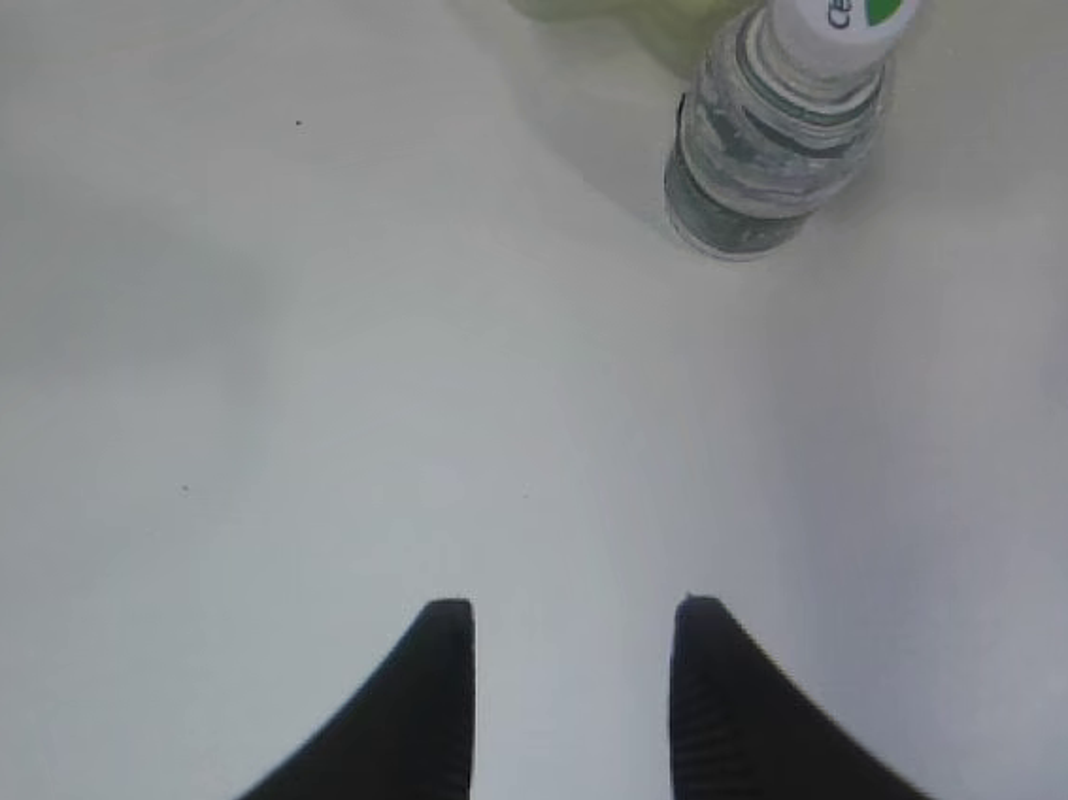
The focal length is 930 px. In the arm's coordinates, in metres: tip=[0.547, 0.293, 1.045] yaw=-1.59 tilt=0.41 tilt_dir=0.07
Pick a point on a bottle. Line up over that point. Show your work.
Bottle: at (785, 104)
Going straight down, the gripper lands at: (588, 534)
Error right in the image ~ 0.053 m
Error up in the image ~ 0.126 m
Image right, in the arm's axes = (cos(yaw), sin(yaw)) = (cos(-1.59), sin(-1.59)) = (-0.019, -1.000)
Image up, in the arm's axes = (-sin(yaw), cos(yaw)) = (1.000, -0.019)
Move = error right * image right + error up * image up = 0.053 * (-0.019, -1.000) + 0.126 * (1.000, -0.019) = (0.125, -0.055) m
Goal = tip + move = (0.547, 0.293) + (0.125, -0.055) = (0.672, 0.238) m
Length of the move = sqrt(0.125**2 + (-0.055)**2) = 0.137 m
Lined up already (within 0.02 m)? 0.137 >= 0.02, so no
